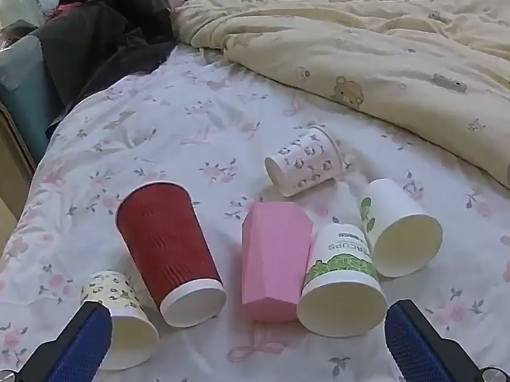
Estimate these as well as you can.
With the gripper opened to 3 cm, will the red ribbed cup located at (157, 221) fit between the fingers?
Nope
Pick the nearer of the white cartoon-print cup located at (308, 158) and the red ribbed cup located at (157, 221).
The red ribbed cup
